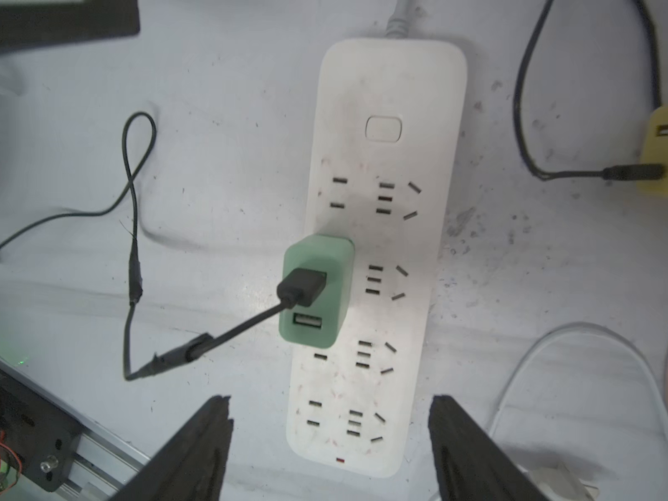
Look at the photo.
(1) Out of the spot at pixel x=55, y=460 and the spot at pixel x=252, y=70, which is closer in?
Solution: The spot at pixel x=252, y=70 is closest.
(2) Out of the spot at pixel x=223, y=439 and the spot at pixel x=412, y=66, which is closer in?
Solution: The spot at pixel x=223, y=439 is closest.
(3) Out of the spot at pixel x=7, y=99 and the spot at pixel x=459, y=301, which is closer in?
Solution: The spot at pixel x=459, y=301 is closest.
(4) Calculate the distance from the spot at pixel x=32, y=333 to the spot at pixel x=55, y=460. In millimetres, please. No need to be exact.
Solution: Around 104 mm, point to point.
